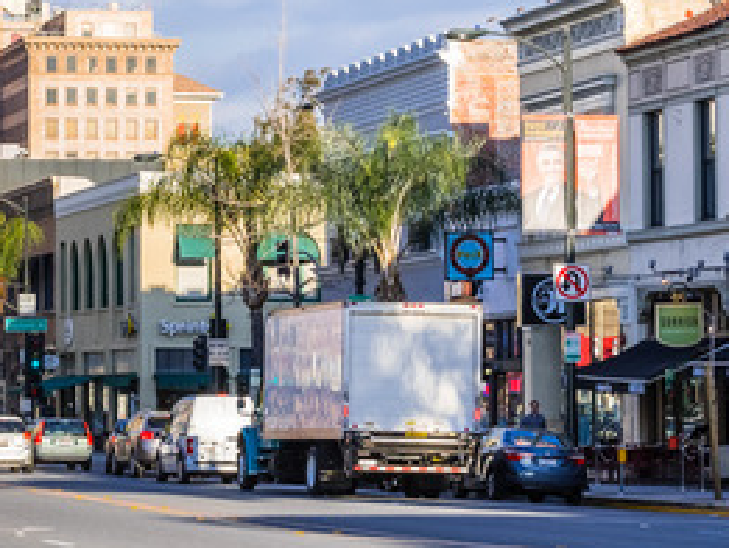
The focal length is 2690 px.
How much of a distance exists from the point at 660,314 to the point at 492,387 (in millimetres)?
13257

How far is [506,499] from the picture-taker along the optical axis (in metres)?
50.5

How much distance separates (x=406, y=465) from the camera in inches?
1933

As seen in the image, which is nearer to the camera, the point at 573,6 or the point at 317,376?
the point at 317,376

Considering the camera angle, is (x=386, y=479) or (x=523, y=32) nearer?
(x=386, y=479)

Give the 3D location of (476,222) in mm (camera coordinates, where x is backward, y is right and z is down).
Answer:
(-68477, 2829, -1311)

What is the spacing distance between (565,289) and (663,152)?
8.37m

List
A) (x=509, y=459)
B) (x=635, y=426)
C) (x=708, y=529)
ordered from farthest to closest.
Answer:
(x=635, y=426) > (x=509, y=459) > (x=708, y=529)

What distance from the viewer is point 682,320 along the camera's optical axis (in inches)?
2197

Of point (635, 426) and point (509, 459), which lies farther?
point (635, 426)

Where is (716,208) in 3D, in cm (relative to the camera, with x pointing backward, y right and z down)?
(-5747, 746, -139)

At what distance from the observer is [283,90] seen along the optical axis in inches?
2921

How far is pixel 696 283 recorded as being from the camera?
57.7 metres

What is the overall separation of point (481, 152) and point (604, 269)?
7104mm

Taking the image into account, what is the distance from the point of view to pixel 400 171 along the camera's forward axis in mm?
66949

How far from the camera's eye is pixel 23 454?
72.1 m

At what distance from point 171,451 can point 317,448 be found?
13.7 metres

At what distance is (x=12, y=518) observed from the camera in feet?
132

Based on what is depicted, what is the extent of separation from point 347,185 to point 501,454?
21.0 m

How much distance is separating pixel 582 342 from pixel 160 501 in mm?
9653

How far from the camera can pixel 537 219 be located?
185 ft

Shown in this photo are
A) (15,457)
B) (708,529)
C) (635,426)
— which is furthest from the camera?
(15,457)

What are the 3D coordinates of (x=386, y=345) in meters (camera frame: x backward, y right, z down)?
(-48.54, 0.40, 1.28)
